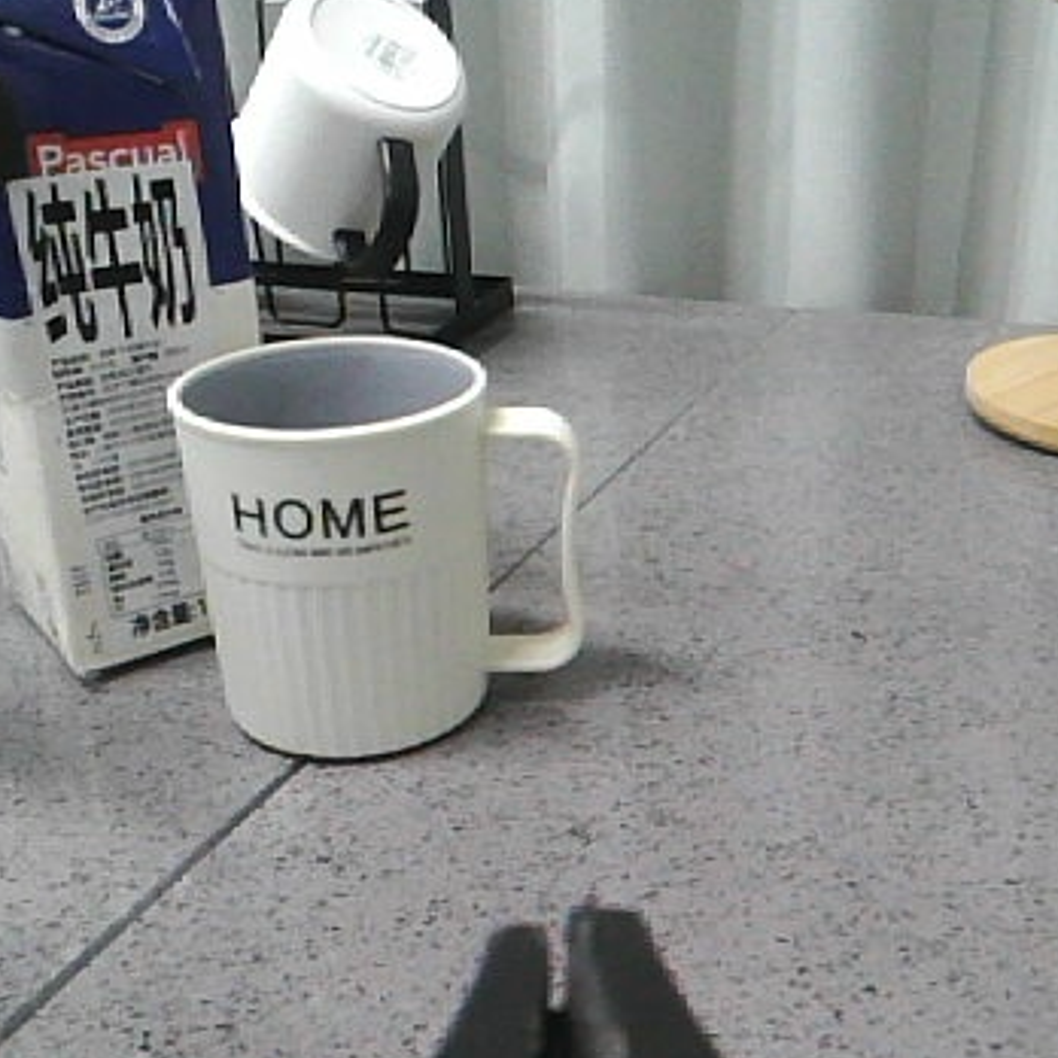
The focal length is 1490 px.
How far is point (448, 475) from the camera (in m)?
0.380
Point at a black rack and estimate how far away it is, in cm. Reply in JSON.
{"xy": [311, 296], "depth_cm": 81.6}
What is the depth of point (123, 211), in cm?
40.2
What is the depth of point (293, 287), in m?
0.824
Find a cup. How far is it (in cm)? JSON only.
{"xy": [332, 448], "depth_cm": 35.9}
